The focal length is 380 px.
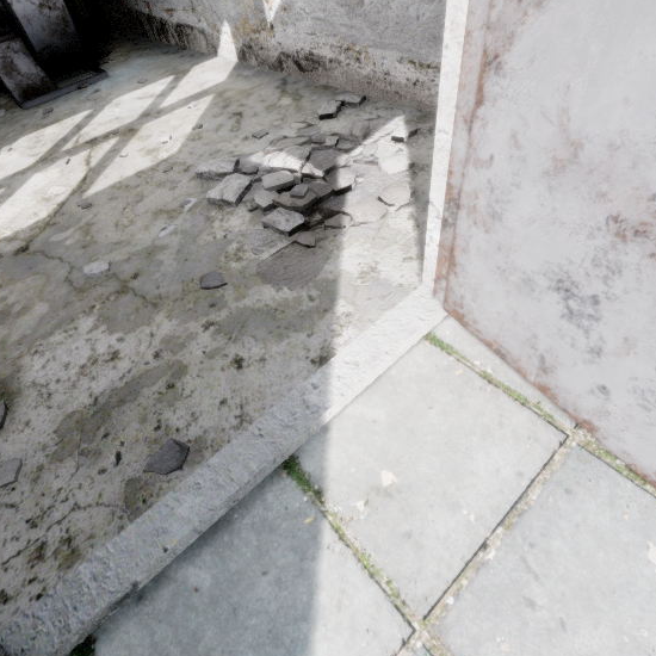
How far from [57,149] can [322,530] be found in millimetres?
5001

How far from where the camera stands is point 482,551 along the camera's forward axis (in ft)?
4.95

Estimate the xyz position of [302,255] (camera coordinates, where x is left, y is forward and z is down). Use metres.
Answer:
(0.17, 2.51, -0.48)

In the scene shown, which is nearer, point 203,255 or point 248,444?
point 248,444

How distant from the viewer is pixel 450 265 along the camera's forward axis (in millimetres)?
1851

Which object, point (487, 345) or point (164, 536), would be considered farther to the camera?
point (487, 345)

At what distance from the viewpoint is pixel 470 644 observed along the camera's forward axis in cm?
135

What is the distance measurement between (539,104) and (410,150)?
2.24 metres

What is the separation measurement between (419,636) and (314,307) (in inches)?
59.3

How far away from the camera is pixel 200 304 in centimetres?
236

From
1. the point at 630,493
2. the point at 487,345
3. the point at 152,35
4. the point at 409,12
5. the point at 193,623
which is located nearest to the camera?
the point at 193,623

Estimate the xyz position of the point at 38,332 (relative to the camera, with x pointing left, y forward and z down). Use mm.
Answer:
(1869, 2385, 23)

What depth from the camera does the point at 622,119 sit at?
0.95 metres

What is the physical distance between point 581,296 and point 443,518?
38.9 inches

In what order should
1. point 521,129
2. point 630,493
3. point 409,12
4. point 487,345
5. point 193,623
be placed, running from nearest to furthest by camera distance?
point 521,129 → point 193,623 → point 630,493 → point 487,345 → point 409,12

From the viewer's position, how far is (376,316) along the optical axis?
83.9 inches

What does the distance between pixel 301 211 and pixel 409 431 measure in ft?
5.83

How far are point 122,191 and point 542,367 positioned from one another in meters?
3.60

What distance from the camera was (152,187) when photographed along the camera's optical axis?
3361 millimetres

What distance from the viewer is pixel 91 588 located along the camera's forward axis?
148 cm

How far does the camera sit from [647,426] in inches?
53.9

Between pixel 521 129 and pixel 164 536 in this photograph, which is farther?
pixel 164 536

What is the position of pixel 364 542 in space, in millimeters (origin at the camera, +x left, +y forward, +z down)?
(-141, 1568, 846)
